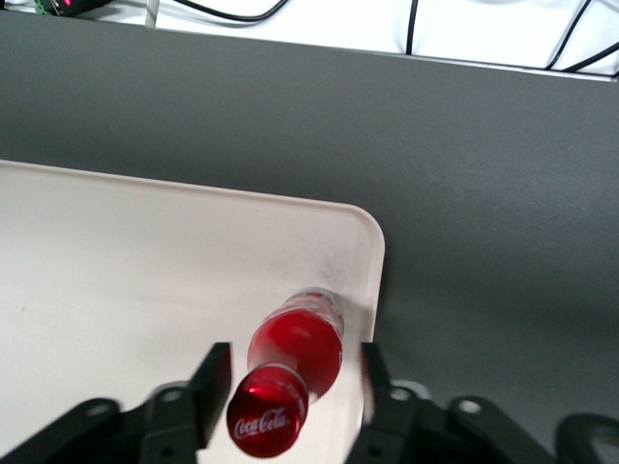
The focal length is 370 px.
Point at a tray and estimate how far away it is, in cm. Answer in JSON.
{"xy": [128, 273], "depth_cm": 32.4}
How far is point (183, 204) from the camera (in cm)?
32.3
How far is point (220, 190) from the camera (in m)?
0.318
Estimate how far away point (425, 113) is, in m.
0.313
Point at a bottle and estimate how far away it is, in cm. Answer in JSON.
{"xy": [295, 345], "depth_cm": 18.0}
